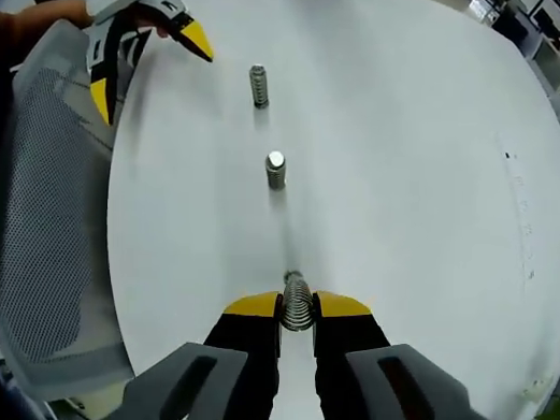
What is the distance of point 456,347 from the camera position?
0.568ft

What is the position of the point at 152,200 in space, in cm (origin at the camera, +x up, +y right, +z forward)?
(0.8, -13.3, 21.1)

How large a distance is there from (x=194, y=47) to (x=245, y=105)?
88 mm

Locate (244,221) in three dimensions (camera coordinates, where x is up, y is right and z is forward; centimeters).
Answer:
(-1.1, -3.2, 20.6)

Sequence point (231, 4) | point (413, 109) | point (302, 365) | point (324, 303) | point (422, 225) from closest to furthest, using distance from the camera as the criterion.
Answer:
point (324, 303), point (302, 365), point (422, 225), point (413, 109), point (231, 4)

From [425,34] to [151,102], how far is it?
48.0cm

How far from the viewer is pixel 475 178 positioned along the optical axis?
0.698ft

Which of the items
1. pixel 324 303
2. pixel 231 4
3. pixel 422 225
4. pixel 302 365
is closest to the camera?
pixel 324 303

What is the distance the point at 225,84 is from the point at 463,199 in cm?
32.0

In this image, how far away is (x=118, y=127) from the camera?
0.23m

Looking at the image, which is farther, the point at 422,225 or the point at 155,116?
the point at 155,116

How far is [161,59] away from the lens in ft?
0.83

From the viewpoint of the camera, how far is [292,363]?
0.590 feet

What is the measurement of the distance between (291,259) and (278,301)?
0.292ft

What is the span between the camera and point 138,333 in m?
0.18

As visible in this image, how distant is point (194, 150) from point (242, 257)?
119mm

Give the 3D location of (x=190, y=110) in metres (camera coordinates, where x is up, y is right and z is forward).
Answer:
(0.113, -0.104, 0.231)

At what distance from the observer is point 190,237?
0.668 ft

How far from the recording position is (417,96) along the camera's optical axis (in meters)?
0.23

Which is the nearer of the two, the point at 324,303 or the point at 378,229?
the point at 324,303

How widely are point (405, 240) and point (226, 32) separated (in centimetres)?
36.5

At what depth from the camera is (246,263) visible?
7.83 inches

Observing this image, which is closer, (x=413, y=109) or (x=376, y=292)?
(x=376, y=292)
